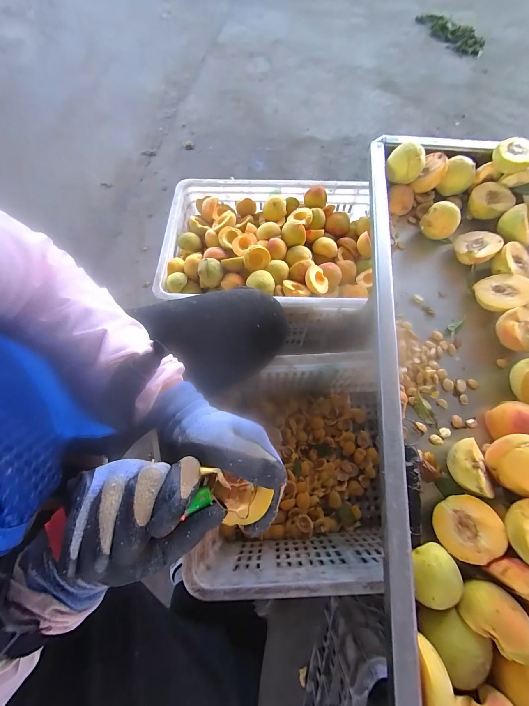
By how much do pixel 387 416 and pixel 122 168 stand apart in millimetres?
1507

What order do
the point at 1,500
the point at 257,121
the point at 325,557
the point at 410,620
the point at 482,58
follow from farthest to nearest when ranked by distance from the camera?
1. the point at 482,58
2. the point at 257,121
3. the point at 325,557
4. the point at 410,620
5. the point at 1,500

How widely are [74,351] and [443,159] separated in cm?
58.3

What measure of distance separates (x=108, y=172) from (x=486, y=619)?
1632 mm

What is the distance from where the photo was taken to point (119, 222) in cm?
107.5

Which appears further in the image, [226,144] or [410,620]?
[226,144]

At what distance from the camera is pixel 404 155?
42.1 centimetres

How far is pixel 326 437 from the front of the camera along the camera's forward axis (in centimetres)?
70.0

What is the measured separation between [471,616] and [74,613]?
0.333 metres

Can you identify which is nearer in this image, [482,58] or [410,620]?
[410,620]

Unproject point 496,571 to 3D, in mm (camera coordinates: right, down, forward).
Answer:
(218, 205, 250)

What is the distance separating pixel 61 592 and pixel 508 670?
1.238 ft

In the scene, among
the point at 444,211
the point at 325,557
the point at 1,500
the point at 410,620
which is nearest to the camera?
the point at 1,500

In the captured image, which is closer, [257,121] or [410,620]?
[410,620]

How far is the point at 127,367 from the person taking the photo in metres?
0.265

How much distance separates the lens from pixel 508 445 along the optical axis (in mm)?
283

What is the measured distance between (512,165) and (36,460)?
0.687 metres

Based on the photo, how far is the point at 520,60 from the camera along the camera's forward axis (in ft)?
4.250

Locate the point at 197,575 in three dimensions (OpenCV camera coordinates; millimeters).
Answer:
(-99, 330, 397)

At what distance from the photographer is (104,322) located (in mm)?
257

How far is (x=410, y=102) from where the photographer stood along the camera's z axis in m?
1.384

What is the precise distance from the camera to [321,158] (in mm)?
1141

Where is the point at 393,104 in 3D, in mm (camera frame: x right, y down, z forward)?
(660, -1275, 1370)
